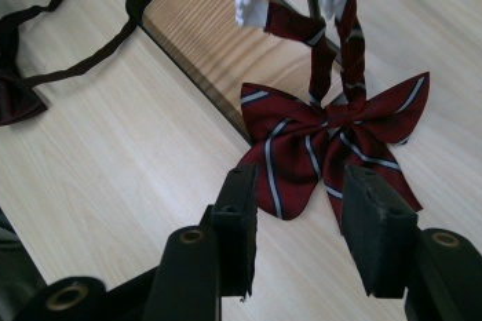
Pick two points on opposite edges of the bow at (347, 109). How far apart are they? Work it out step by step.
Real size ≈ 12.6 cm
Endpoints: (241, 107), (421, 111)
Apparent size = √((421 − 241)² + (111 − 107)²) = 180 px
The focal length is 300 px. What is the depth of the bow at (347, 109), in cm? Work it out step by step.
Depth = focal length × real size / apparent size = 300 × 12.6 / 180 = 21.0 cm
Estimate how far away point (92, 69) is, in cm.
29.3
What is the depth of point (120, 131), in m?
0.280
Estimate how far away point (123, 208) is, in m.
0.270
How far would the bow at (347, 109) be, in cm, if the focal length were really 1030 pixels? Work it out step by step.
Depth = focal length × real size / apparent size = 1030 × 12.6 / 180 = 72.1 cm
